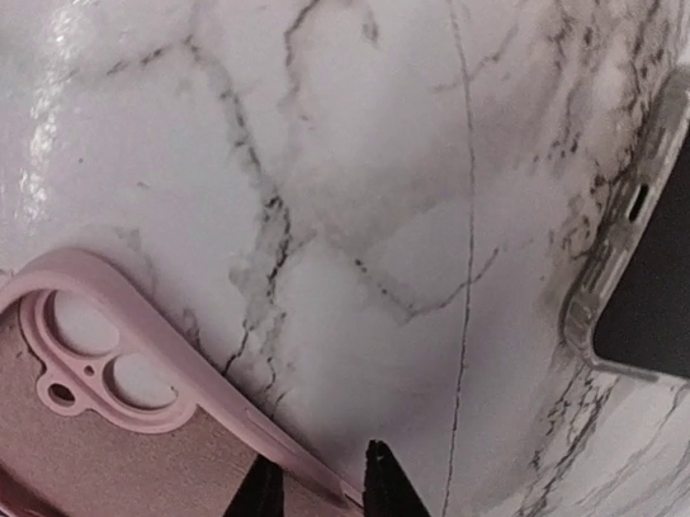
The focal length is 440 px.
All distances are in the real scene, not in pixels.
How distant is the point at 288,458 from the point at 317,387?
17 mm

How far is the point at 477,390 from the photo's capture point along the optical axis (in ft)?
0.324

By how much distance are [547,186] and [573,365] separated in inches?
2.06

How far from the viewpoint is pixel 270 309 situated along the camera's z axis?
0.263ft

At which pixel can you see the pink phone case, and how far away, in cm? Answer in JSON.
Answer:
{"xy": [76, 453], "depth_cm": 8.1}

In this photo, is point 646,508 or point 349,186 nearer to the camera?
point 349,186

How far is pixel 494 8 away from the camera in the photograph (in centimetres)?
6.3

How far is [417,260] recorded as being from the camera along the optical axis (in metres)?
0.081

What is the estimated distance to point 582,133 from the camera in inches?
2.95

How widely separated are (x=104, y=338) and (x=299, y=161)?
51 millimetres

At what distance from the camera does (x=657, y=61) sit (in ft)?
0.232

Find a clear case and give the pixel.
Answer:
[685, 262]

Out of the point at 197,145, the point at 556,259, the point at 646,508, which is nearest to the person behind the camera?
the point at 197,145

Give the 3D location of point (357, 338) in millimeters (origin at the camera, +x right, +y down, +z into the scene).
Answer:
(2, 16, 86)

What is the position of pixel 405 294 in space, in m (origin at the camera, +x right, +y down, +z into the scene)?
(0.012, 0.007, 0.084)

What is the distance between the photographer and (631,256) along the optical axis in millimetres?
78

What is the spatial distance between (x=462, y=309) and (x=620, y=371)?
4.8 centimetres

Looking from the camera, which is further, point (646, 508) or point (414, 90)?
point (646, 508)

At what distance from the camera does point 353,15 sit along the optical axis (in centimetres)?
6.1
